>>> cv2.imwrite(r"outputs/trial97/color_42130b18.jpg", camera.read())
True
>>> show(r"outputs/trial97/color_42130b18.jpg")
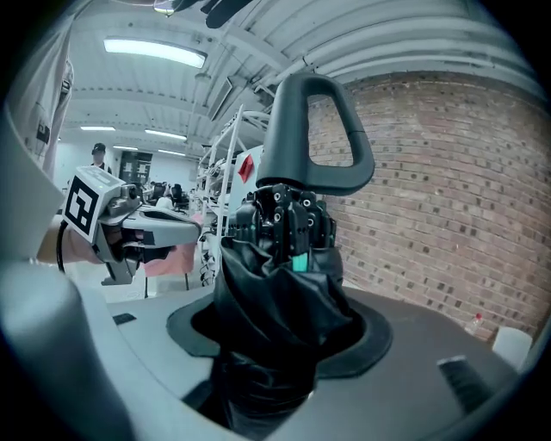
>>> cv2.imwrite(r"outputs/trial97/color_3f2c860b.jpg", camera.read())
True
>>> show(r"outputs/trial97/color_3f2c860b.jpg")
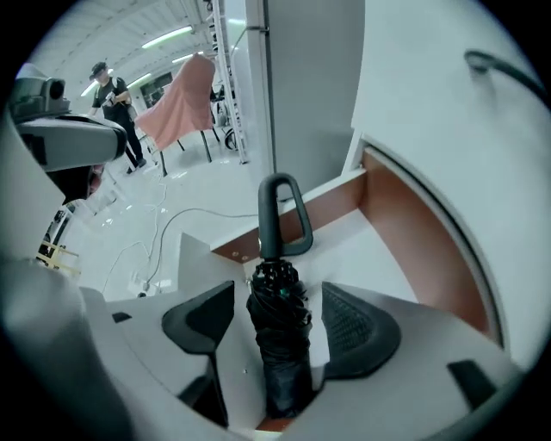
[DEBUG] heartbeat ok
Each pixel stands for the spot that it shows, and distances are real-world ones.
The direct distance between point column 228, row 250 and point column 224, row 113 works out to 269.8 cm.
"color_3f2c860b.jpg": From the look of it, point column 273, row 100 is 31.7 cm from the camera.
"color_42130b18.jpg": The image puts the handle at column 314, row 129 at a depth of 115.8 cm.
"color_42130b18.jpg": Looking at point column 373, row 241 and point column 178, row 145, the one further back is point column 178, row 145.
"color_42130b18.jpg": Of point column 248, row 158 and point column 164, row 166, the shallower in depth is point column 248, row 158.
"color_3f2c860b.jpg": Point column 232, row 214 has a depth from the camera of 69.6 cm.
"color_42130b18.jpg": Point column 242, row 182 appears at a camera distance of 86.9 cm.
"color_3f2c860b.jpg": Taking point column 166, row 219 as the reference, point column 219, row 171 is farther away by 27.8 cm.
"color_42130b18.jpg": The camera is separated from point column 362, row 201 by 84.0 cm.
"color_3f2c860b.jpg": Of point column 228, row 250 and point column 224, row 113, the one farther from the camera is point column 224, row 113.
